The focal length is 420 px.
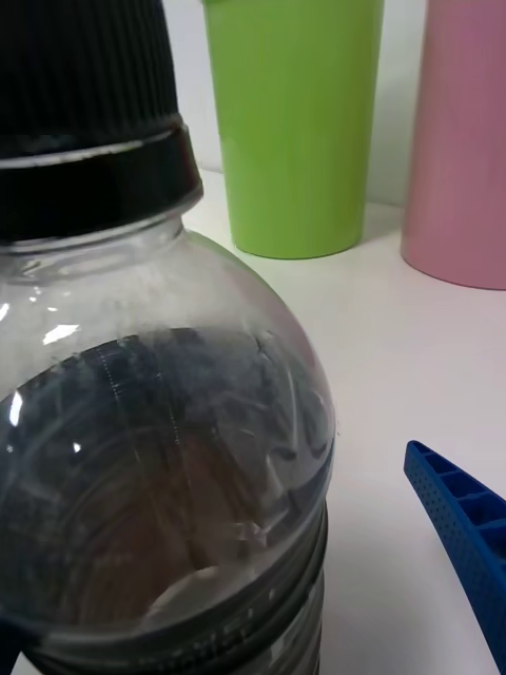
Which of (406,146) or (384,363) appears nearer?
(384,363)

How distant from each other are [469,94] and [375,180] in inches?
10.32

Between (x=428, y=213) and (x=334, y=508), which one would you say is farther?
(x=428, y=213)

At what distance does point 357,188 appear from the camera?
40.7 centimetres

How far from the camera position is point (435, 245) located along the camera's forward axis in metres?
0.355

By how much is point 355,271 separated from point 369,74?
170mm

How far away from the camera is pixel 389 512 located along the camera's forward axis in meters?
0.186

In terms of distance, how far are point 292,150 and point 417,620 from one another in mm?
344

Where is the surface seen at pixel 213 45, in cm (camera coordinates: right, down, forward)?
(-3.0, -25.1, 34.8)

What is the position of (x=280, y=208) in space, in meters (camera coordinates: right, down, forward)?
(0.031, -0.125, 0.393)

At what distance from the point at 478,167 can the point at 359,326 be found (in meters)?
0.146

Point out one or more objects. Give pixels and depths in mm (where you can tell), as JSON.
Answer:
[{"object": "green tub", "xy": [296, 120], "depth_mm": 348}, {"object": "bottle", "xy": [158, 423]}]

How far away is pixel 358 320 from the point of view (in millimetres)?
320

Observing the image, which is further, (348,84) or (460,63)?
(348,84)

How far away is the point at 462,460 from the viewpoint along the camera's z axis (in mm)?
206

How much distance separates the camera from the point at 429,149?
32.8 centimetres

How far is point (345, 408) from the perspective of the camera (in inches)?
9.53

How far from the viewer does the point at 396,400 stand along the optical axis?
0.804 feet
